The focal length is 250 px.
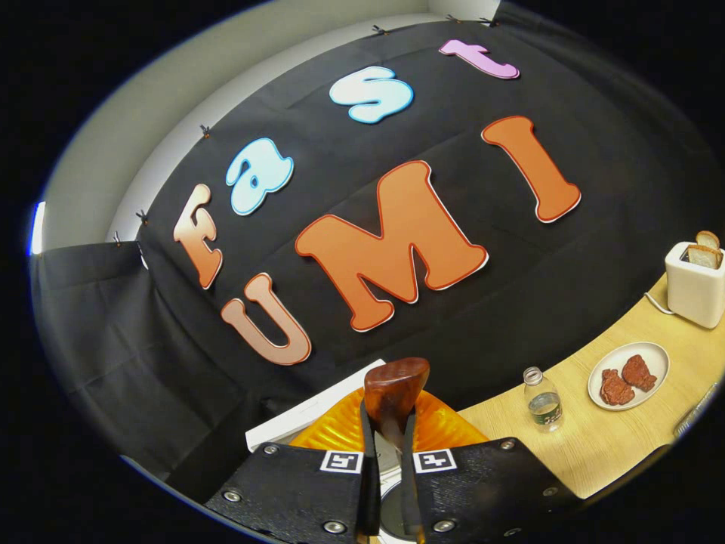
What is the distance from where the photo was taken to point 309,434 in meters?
0.079

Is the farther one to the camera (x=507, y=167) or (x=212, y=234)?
(x=212, y=234)

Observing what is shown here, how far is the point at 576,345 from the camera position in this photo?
0.442 m

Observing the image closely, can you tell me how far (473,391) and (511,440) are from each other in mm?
640

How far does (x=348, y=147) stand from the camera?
502 mm

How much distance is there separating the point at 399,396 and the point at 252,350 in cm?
81.6

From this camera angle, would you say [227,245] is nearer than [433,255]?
No

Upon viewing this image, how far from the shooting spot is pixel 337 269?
565 millimetres

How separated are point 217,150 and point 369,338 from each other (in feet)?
2.734

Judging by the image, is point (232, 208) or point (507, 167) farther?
point (232, 208)

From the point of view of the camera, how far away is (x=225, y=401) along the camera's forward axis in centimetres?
67.5

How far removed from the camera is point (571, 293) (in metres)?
0.431

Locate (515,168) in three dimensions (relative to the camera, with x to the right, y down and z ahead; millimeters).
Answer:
(336, -271, 416)

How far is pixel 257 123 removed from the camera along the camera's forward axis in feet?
1.809

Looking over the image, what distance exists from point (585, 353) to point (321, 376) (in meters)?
0.768

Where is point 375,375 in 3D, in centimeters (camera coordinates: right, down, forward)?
(0.5, 5.1, 9.7)

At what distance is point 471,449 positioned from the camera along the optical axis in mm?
56

